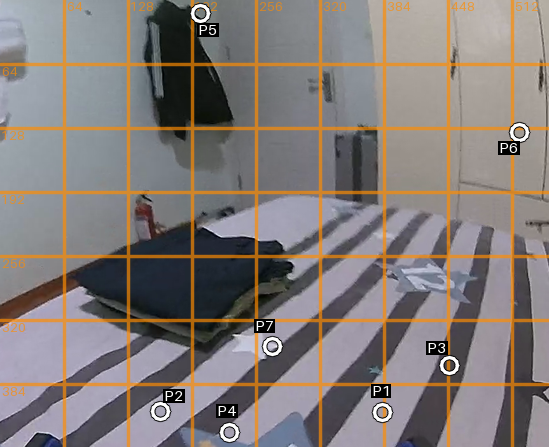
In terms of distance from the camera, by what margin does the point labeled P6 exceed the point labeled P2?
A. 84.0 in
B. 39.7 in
B
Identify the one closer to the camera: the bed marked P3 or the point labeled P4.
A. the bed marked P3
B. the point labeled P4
B
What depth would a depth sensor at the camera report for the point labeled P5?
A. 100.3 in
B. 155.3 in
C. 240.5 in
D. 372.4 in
A
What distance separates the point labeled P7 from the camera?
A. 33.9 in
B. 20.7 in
B
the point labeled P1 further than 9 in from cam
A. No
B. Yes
B
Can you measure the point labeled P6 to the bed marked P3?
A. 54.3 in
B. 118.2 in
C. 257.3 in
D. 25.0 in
A
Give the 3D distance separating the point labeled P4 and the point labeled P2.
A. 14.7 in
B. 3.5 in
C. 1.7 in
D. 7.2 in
B
